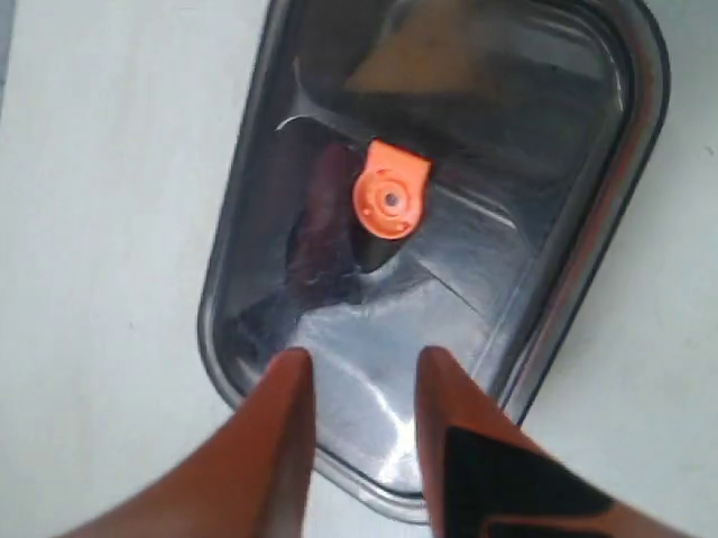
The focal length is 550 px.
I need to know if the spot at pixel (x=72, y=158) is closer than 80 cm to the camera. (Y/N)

Y

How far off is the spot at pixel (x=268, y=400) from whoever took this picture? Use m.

It's roughly 0.101 m from the lens.

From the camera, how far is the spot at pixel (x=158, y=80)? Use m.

Depth: 0.393 m.

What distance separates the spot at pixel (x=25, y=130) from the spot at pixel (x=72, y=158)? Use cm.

Around 7.6 cm.

